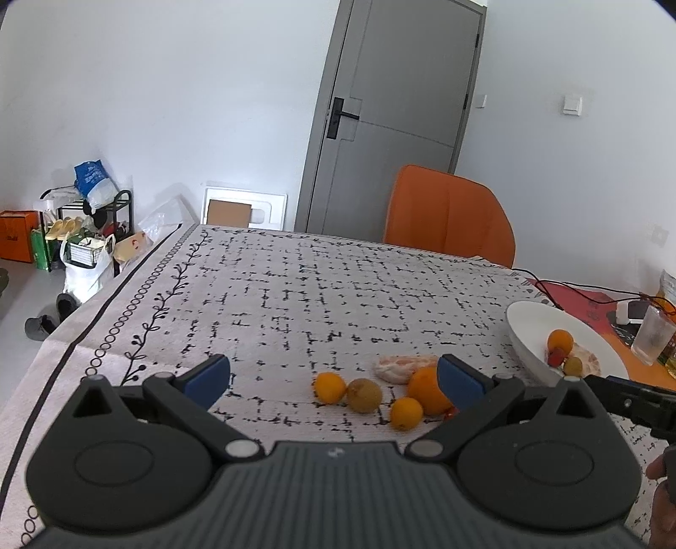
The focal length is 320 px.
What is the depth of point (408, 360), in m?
0.266
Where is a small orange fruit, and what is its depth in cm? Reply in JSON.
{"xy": [423, 387], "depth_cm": 22.7}
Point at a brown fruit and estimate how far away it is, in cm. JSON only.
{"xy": [364, 395], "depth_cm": 21.9}
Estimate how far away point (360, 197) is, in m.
1.737
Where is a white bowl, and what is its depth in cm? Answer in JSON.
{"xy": [531, 321], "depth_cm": 37.1}
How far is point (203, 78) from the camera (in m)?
1.297
